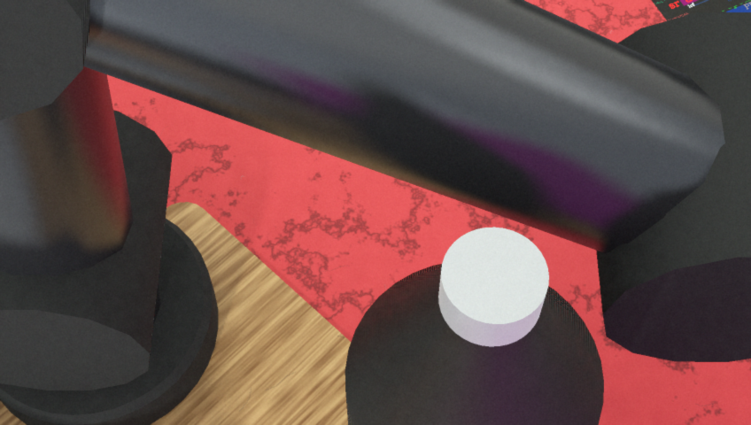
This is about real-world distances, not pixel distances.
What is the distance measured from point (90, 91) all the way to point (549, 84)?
0.548ft

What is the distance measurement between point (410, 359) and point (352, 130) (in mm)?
81

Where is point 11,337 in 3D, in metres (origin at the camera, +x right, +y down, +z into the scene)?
(-0.166, 0.057, 0.507)

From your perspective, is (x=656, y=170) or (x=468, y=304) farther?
(x=656, y=170)

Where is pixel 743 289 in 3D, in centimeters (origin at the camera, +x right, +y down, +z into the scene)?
(13.8, 2.9, 41.6)

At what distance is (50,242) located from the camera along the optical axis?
46.5cm

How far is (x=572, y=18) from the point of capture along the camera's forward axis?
2.460ft

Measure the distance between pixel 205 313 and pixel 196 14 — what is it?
0.973 feet

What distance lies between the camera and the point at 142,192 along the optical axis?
0.54 meters

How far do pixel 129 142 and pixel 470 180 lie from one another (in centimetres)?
21.5

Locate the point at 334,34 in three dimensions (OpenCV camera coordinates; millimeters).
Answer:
(-13, -56, 350)

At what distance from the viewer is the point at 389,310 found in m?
0.37

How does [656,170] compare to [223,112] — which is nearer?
[223,112]

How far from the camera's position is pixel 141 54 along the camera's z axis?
0.34 meters

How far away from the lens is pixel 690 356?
1.557 ft

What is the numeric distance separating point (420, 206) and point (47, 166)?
0.30m

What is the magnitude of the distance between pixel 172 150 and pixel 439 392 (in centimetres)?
40.4

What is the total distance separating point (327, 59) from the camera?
0.35 meters

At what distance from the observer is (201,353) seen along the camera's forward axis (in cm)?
60.4

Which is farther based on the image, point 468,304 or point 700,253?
point 700,253

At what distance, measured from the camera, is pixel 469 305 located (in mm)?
305

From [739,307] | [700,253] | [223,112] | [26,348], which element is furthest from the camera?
[26,348]

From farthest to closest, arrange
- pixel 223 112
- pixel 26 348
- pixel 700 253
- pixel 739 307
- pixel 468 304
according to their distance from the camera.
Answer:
pixel 26 348, pixel 739 307, pixel 700 253, pixel 223 112, pixel 468 304
